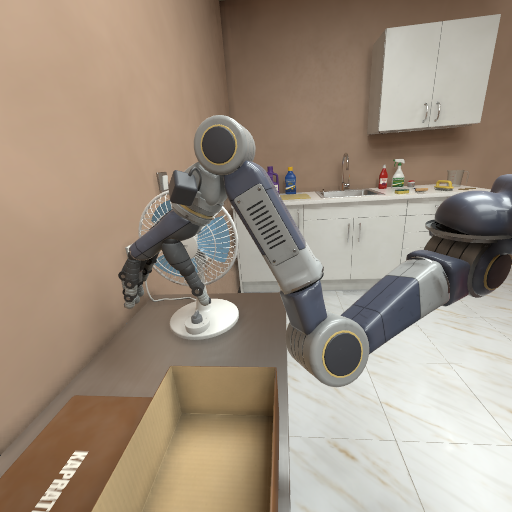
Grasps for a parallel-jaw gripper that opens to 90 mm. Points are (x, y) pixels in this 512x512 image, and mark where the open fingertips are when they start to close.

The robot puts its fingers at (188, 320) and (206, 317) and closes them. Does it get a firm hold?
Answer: Yes

